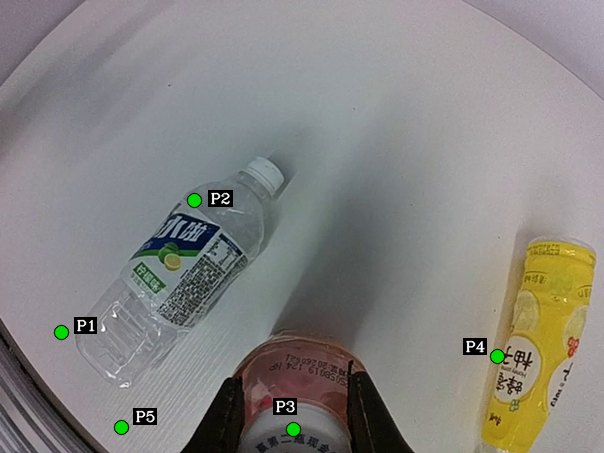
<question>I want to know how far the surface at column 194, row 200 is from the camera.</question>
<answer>212 millimeters</answer>
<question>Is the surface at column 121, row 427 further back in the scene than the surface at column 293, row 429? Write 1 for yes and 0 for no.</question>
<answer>1</answer>
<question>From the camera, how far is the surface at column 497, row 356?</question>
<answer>231 millimeters</answer>
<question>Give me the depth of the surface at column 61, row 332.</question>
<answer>246 millimeters</answer>
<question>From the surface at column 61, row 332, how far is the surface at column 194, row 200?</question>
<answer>201 millimeters</answer>
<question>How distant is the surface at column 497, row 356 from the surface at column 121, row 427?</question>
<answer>338 millimeters</answer>
